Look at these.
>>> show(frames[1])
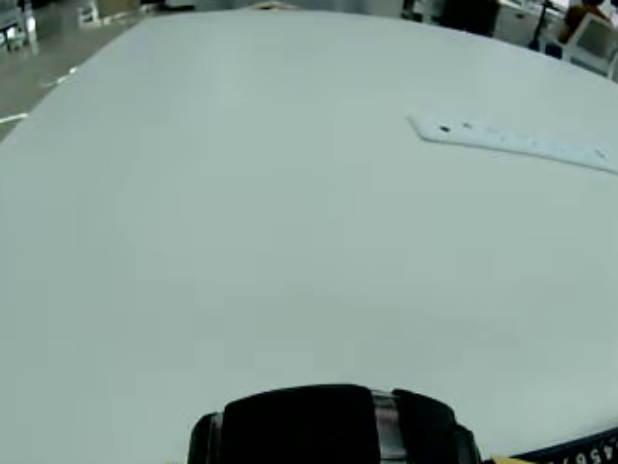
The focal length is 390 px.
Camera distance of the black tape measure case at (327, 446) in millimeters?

about 71 mm

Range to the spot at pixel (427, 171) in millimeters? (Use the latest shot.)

about 304 mm

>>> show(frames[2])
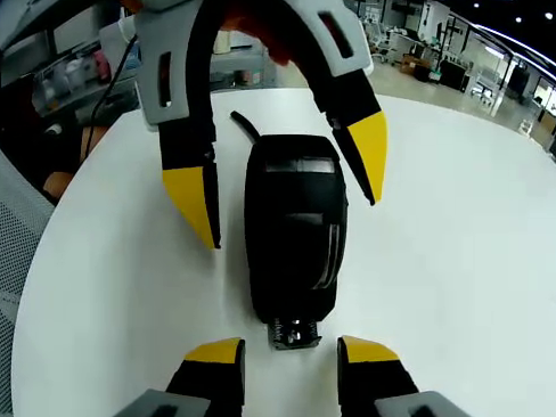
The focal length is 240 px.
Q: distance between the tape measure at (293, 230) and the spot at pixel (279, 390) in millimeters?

about 91 mm

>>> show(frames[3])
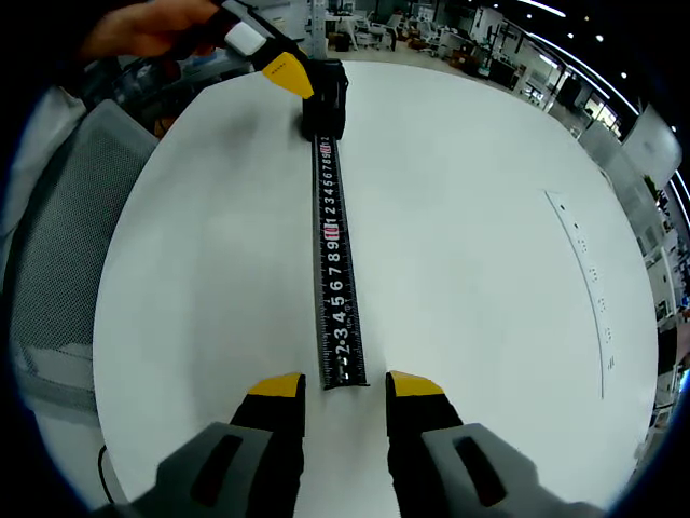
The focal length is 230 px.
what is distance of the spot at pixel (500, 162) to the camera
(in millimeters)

about 231 mm

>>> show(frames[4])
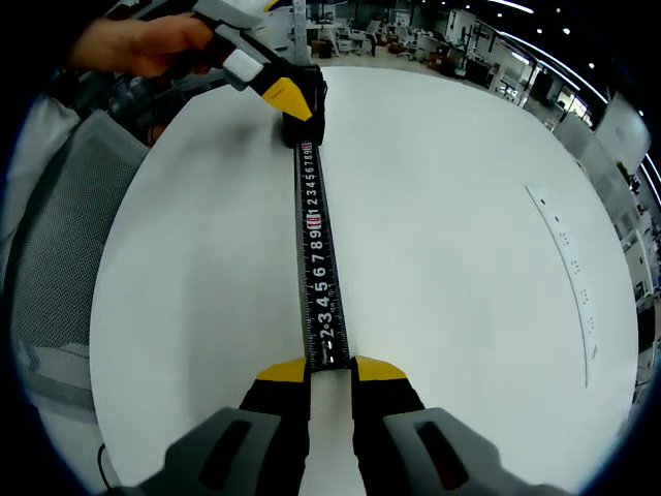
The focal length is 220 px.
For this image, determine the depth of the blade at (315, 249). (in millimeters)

about 146 mm

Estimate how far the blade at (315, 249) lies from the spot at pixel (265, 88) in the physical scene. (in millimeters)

about 145 mm

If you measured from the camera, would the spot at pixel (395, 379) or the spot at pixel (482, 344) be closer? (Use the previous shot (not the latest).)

the spot at pixel (395, 379)

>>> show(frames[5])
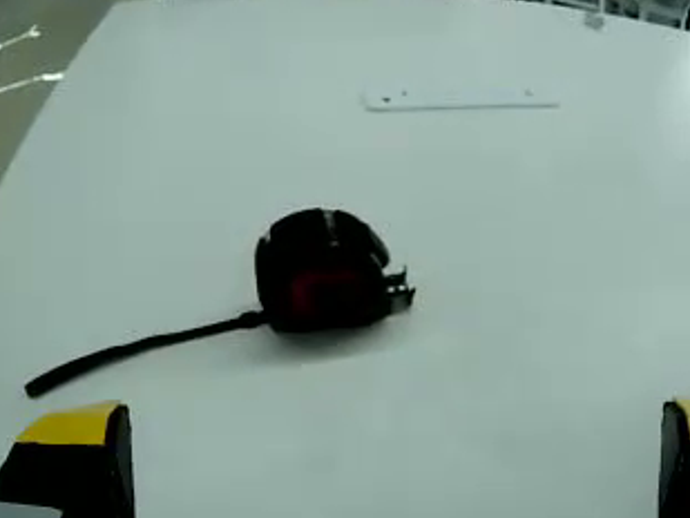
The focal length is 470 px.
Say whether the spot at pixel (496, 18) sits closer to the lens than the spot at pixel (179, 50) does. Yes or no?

no

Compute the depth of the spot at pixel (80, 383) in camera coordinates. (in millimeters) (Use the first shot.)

about 157 mm

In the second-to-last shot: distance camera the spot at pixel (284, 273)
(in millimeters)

about 152 mm

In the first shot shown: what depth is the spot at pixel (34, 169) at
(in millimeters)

about 287 mm

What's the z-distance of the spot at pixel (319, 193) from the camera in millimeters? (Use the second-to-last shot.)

about 171 mm

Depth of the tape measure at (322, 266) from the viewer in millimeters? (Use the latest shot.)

about 287 mm

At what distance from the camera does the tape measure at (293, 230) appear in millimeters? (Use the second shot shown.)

about 95 mm

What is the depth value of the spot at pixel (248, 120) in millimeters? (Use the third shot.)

about 242 mm

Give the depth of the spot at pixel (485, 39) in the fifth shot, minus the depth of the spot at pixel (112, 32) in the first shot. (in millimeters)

-2744 mm

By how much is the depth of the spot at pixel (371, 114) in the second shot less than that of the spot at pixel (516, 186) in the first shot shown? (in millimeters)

207 mm

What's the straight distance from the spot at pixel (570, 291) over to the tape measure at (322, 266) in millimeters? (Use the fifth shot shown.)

about 219 mm

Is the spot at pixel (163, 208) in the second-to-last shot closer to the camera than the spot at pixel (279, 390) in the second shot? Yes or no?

no

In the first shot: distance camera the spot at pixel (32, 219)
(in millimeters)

about 239 mm

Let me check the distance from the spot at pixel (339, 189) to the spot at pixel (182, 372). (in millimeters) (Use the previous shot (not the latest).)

about 199 mm

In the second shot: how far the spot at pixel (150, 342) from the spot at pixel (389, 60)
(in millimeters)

about 5233 mm

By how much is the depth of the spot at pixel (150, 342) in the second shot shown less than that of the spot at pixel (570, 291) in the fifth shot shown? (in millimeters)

249 mm

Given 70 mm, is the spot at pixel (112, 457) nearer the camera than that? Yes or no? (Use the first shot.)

no

